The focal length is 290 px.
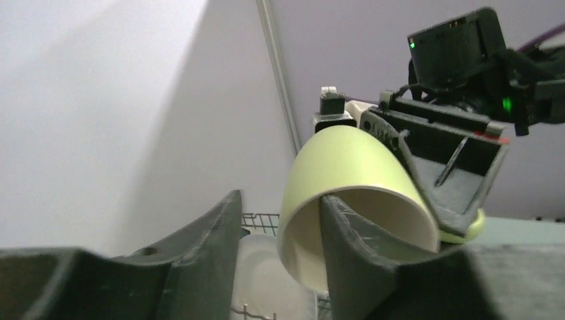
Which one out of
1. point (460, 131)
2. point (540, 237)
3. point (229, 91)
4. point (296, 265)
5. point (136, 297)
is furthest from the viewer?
point (229, 91)

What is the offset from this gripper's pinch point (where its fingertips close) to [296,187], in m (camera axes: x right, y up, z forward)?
(0.009, 0.004, 0.006)

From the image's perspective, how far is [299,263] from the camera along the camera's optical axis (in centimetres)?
16.1

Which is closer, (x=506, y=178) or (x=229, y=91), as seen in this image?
(x=506, y=178)

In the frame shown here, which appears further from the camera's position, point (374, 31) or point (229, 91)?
point (229, 91)

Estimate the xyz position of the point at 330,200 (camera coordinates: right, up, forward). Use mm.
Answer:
(20, -17, 122)

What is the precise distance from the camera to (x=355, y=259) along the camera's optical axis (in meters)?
0.073

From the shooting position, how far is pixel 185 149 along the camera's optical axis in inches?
28.07

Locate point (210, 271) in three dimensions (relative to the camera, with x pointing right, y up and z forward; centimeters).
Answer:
(-2.1, -3.1, 8.0)

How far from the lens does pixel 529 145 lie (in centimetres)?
62.5

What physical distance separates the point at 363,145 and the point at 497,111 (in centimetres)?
19.1

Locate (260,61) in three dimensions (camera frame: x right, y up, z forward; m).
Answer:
(-0.077, 0.315, 0.909)

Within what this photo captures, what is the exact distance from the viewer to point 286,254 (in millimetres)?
155

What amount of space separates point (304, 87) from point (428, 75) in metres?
0.698

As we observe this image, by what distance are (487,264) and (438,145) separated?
0.631 feet

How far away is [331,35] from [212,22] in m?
0.335

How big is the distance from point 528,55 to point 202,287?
1.206ft

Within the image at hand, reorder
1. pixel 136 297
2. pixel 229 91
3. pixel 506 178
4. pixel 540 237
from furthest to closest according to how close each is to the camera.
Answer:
1. pixel 229 91
2. pixel 506 178
3. pixel 540 237
4. pixel 136 297

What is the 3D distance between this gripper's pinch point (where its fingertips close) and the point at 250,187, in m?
0.730

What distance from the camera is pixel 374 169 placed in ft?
0.475

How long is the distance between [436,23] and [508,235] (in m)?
0.489

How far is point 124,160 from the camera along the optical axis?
606 millimetres

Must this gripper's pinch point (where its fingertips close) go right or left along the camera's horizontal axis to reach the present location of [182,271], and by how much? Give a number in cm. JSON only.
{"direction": "left", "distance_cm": 1.9}

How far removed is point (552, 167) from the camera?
2.012 ft

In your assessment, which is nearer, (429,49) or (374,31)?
(429,49)

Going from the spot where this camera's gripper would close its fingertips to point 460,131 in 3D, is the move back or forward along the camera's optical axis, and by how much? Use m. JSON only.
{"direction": "forward", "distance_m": 0.048}

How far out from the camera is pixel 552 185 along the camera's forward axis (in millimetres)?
624
